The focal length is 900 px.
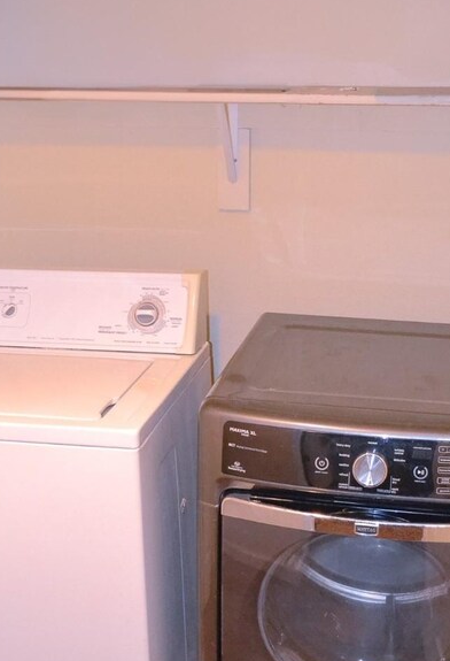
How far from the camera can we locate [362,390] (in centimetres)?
175

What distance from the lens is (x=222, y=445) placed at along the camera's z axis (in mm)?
1649

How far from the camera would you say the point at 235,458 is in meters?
1.65

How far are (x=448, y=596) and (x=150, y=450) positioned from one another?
24.4 inches

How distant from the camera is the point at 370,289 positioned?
2311mm

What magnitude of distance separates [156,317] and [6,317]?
0.38m

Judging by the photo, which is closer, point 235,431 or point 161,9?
point 235,431

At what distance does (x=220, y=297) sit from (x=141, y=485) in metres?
0.80

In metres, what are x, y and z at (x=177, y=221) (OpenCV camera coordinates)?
(-0.13, -0.29, 2.37)

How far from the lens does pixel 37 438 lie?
171 cm

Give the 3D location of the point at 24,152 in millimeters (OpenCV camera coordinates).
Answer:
(-538, -478, 2404)

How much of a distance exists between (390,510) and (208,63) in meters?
1.22

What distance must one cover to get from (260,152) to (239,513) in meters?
1.00

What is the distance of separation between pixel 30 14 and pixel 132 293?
2.58 feet

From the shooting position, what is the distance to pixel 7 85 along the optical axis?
7.78 ft

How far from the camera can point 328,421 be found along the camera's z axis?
5.28 feet

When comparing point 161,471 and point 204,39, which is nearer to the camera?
point 161,471

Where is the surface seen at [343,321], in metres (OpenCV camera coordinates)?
(0.29, -0.02, 2.19)

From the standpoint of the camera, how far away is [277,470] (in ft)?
5.35

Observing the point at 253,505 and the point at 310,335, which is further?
the point at 310,335

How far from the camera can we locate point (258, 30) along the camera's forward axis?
2200 millimetres
